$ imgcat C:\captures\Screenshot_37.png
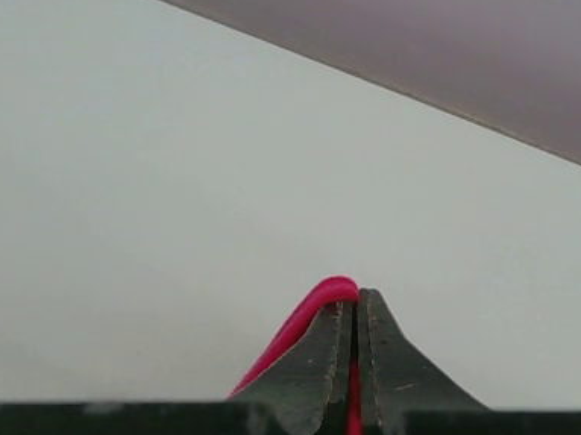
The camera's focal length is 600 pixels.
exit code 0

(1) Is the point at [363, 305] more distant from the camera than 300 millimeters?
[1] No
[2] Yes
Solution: [1] No
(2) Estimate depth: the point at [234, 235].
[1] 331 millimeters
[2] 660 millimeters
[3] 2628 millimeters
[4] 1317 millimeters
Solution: [1] 331 millimeters
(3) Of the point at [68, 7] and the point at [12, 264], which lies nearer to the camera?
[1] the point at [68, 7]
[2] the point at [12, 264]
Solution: [2] the point at [12, 264]
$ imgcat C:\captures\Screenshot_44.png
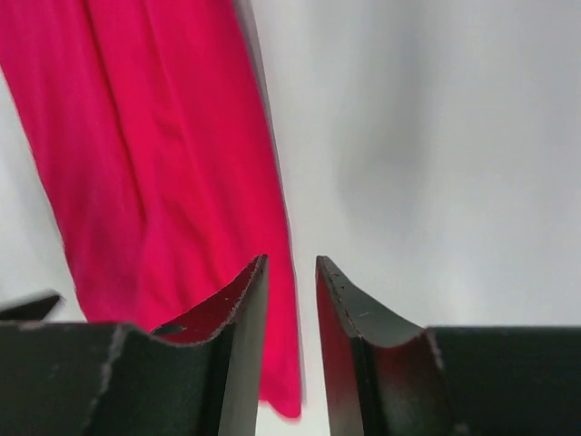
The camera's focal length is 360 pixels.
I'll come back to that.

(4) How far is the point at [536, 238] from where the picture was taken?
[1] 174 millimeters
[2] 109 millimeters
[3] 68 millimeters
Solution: [1] 174 millimeters
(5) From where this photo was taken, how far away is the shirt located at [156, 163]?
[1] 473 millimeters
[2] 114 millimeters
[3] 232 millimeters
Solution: [3] 232 millimeters
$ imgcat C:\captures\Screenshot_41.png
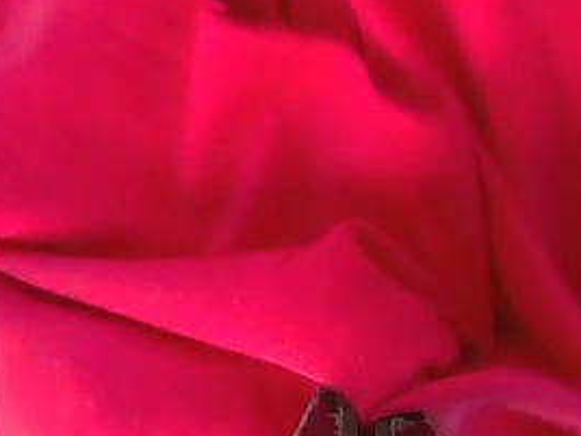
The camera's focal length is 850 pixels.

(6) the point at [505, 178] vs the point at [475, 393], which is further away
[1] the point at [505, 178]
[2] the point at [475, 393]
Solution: [1] the point at [505, 178]
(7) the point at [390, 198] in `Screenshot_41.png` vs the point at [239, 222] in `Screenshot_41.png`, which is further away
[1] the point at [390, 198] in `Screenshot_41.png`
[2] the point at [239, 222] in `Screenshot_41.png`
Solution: [2] the point at [239, 222] in `Screenshot_41.png`
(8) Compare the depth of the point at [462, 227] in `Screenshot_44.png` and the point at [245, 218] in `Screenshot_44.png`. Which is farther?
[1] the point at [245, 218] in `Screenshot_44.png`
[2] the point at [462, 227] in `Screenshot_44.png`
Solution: [1] the point at [245, 218] in `Screenshot_44.png`
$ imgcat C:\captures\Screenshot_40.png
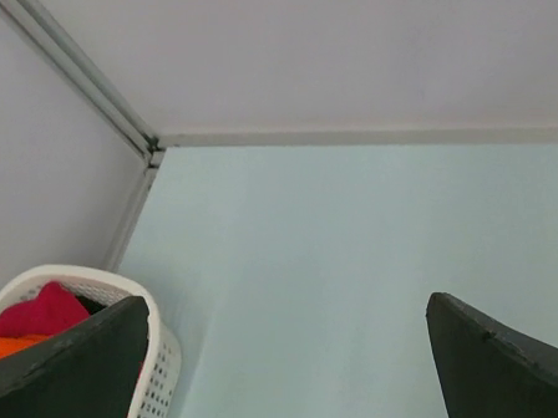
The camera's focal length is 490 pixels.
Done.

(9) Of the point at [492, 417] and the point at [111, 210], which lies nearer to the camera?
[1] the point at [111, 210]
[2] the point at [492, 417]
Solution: [2] the point at [492, 417]
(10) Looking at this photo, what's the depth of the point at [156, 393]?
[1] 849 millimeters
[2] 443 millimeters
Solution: [2] 443 millimeters
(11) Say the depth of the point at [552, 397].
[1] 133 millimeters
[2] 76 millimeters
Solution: [2] 76 millimeters
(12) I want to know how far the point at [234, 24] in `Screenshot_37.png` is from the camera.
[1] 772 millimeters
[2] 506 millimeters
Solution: [2] 506 millimeters
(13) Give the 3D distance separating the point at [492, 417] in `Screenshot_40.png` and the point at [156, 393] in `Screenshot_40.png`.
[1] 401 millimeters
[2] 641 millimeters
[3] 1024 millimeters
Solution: [1] 401 millimeters
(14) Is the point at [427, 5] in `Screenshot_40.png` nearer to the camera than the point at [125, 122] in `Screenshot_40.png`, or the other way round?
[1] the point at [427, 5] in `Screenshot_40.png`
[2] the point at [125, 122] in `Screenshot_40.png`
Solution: [1] the point at [427, 5] in `Screenshot_40.png`
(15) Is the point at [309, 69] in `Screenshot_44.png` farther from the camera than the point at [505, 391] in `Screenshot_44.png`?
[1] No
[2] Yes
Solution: [2] Yes
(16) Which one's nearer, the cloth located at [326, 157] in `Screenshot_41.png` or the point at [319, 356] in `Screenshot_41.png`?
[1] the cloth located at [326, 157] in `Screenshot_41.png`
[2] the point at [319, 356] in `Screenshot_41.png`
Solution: [2] the point at [319, 356] in `Screenshot_41.png`
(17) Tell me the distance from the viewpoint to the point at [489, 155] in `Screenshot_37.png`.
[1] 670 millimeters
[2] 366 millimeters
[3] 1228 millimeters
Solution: [2] 366 millimeters
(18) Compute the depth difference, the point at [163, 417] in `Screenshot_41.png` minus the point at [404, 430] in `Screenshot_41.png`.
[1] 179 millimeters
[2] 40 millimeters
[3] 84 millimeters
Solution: [3] 84 millimeters
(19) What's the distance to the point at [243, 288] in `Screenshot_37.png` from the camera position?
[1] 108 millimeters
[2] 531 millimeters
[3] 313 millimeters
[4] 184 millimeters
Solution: [3] 313 millimeters
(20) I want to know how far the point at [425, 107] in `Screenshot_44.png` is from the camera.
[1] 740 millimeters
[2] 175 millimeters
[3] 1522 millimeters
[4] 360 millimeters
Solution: [2] 175 millimeters
